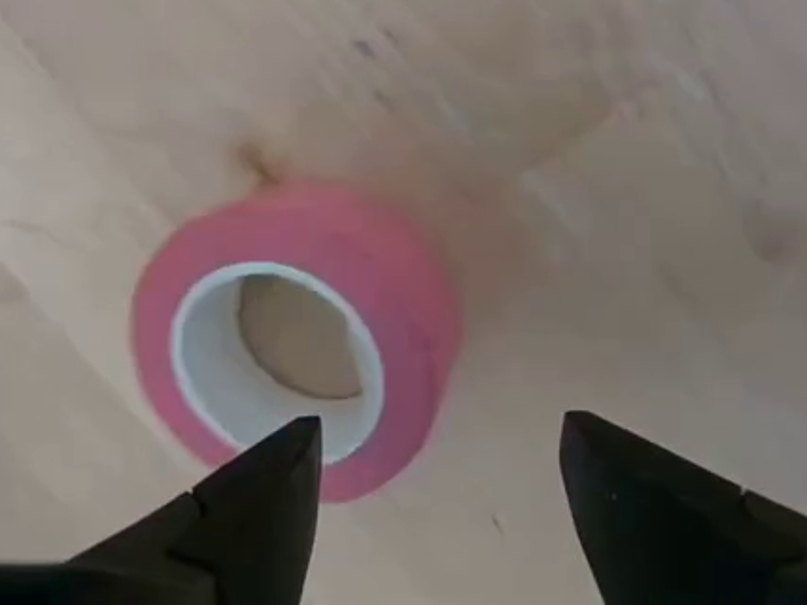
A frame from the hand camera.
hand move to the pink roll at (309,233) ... Left 2.3cm, up 3.5cm and forward 1.0cm
